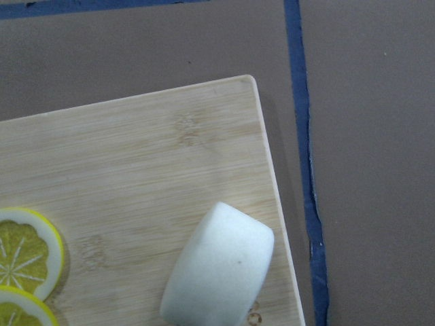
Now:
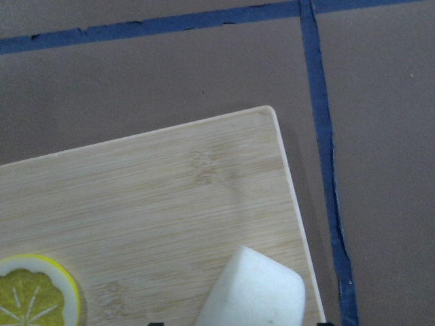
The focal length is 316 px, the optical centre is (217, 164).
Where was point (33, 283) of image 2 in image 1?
[19, 234]
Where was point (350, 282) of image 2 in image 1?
[320, 244]
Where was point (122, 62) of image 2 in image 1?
[112, 31]
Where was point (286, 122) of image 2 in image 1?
[266, 93]
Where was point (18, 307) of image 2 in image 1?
[4, 257]
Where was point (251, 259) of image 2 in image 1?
[224, 209]
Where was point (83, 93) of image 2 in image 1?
[74, 59]
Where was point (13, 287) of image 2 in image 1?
[0, 238]
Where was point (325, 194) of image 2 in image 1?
[300, 161]
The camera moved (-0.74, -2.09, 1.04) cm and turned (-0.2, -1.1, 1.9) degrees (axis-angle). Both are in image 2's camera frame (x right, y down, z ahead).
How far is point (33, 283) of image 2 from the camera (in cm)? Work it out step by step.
Same point in image 1: (19, 234)
Lens distortion: small
Corrected for the turn = (19, 234) rotated by (0.2, 1.1, -1.9) degrees = (30, 238)
Disparity in y = 238 - 283 = -45 px
Pixels from centre = 238 - 164 = 74 px
Depth = (focal length * move down - pixels from centre * move ahead) / disparity = (316 * (-2.09) - 74 * 1.04) / (-45) = (-660.44 - 76.96) / (-45) = -737.4 / (-45) = 16.4 cm
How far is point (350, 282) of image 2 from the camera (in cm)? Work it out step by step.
Same point in image 1: (320, 244)
Lens distortion: small
Corrected for the turn = (320, 244) rotated by (0.2, 1.1, -1.9) degrees = (329, 240)
Disparity in y = 240 - 282 = -42 px
Pixels from centre = 240 - 164 = 76 px
Depth = (focal length * move down - pixels from centre * move ahead) / disparity = (316 * (-2.09) - 76 * 1.04) / (-42) = (-660.44 - 79.04) / (-42) = -739.48 / (-42) = 17.6 cm
